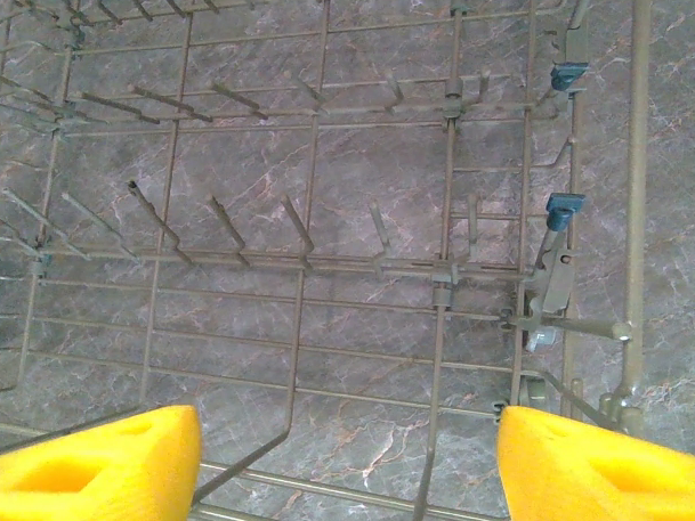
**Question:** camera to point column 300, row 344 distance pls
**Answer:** 314 mm

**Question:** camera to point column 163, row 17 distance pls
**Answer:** 383 mm

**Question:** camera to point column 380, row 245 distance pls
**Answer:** 311 mm

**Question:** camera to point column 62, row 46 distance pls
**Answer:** 408 mm

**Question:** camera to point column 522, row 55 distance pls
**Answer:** 302 mm

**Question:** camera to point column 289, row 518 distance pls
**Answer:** 301 mm

